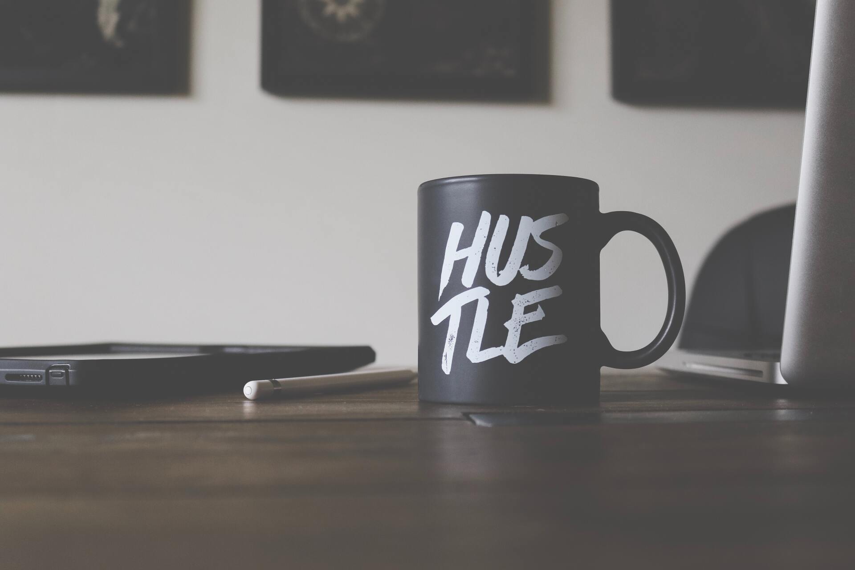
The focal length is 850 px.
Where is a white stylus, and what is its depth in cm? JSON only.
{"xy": [327, 383], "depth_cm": 42.1}
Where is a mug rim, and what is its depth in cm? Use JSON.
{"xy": [487, 177], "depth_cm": 36.8}
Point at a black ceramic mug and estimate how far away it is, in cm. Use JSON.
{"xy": [523, 290], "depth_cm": 36.5}
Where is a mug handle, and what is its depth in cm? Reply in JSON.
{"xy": [673, 289], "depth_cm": 37.6}
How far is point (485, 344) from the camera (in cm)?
36.5
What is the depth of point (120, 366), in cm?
38.1
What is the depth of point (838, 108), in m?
0.370
